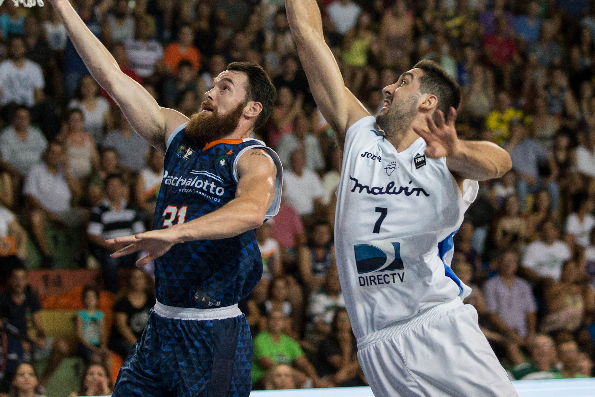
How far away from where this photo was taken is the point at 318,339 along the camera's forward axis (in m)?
9.91

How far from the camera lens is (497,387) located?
417cm

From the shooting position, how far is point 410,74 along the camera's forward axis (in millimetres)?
4566

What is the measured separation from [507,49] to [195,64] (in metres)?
4.57

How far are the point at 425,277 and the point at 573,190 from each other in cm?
887

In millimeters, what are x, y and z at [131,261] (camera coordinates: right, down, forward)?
(-1609, 607, 10243)

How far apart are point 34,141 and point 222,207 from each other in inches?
279

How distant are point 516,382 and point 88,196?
16.6ft

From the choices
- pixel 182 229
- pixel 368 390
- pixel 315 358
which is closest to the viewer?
pixel 182 229

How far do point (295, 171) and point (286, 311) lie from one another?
2.17m

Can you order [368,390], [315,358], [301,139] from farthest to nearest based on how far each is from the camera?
[301,139], [315,358], [368,390]

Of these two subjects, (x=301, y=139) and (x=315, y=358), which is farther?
(x=301, y=139)

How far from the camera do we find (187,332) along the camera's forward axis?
4.44m

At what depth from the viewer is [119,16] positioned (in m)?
12.5

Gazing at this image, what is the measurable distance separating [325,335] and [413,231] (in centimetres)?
568

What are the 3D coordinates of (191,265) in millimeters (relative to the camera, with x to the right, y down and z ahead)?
(-450, 286, 4489)

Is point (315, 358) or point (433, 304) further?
point (315, 358)

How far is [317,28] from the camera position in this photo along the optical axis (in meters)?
4.79

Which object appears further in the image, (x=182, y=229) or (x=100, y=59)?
(x=100, y=59)

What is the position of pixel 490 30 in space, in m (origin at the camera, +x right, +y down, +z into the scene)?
(2.66, -2.32, 14.85)

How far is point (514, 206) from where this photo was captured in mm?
11938

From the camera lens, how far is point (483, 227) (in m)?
11.8

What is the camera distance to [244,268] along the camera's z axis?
4.57 meters
